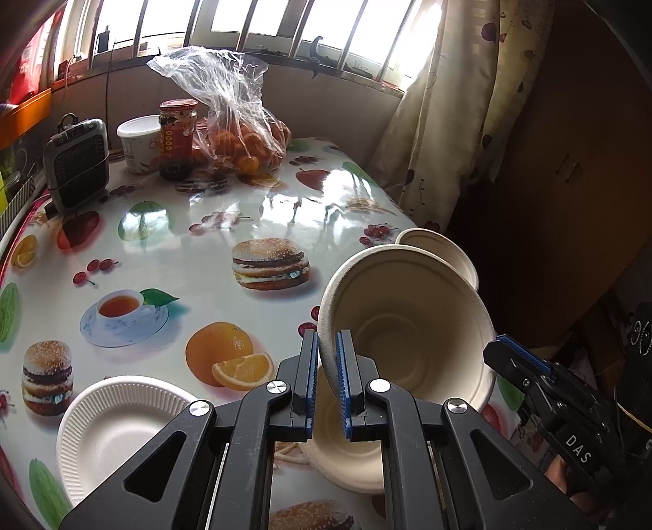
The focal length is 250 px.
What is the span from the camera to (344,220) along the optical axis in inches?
15.68

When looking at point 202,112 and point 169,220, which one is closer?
point 169,220

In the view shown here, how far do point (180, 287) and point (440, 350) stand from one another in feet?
0.84

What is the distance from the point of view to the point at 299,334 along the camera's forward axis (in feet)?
0.80

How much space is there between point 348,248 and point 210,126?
1.088 ft

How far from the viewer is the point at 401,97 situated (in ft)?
2.10

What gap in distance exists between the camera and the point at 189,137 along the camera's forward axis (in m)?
0.32

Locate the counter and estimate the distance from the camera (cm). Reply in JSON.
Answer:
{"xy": [196, 253], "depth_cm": 27.0}

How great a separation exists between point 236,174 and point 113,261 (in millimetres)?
263

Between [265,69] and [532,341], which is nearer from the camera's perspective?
[265,69]

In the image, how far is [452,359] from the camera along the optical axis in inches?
6.42

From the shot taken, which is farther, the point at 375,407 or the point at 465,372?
the point at 465,372

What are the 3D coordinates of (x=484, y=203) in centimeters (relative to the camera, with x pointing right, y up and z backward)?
(65.3, 28.7, -84.1)

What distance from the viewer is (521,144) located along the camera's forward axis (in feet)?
2.12

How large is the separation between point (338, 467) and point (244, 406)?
0.12 meters

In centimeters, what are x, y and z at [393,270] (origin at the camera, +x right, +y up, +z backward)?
(4.8, 0.2, -17.0)

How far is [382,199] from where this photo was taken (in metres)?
0.47

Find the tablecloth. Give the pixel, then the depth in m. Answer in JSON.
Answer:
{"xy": [310, 200], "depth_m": 0.411}

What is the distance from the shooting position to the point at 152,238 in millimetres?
263
